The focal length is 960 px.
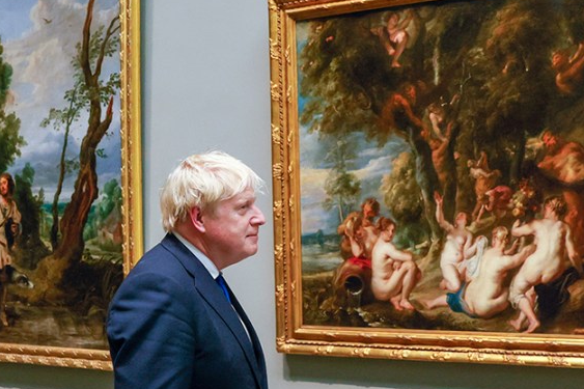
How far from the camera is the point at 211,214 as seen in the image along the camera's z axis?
13.4ft

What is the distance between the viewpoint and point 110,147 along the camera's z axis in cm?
704

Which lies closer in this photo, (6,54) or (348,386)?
(348,386)

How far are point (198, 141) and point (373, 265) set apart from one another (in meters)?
1.67

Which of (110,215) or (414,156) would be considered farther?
(110,215)

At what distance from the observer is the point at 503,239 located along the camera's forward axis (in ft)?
18.2

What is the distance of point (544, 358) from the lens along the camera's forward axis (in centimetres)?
542

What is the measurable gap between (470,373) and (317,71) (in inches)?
83.5

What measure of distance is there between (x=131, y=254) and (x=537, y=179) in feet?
9.83

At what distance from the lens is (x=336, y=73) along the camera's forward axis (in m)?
6.12

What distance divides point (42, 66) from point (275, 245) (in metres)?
2.58

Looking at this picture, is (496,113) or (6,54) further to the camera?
(6,54)

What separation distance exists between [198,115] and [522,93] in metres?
2.36

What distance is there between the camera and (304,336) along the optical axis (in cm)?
618

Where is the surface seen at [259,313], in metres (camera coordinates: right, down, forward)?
(-0.22, 0.82, 6.55)

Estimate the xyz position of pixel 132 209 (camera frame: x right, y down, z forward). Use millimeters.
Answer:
(-1161, 106, 6914)

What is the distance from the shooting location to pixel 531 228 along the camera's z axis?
548cm

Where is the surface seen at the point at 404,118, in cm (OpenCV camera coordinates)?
(69, -46, 589)

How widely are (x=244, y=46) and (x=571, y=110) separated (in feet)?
7.65

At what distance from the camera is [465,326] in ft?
18.6

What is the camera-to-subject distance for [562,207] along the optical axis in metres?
5.40
